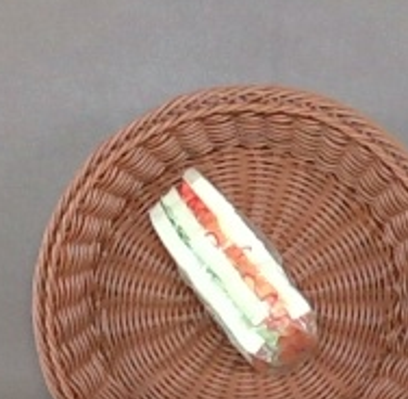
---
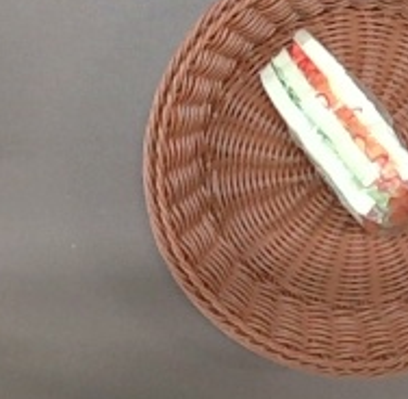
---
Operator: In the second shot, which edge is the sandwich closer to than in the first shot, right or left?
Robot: right
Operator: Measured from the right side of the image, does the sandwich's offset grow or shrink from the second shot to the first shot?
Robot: grow
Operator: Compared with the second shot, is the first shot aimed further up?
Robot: yes
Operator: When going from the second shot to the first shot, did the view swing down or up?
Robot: up
